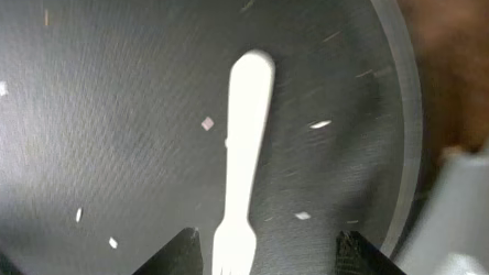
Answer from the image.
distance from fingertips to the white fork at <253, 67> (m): 0.145
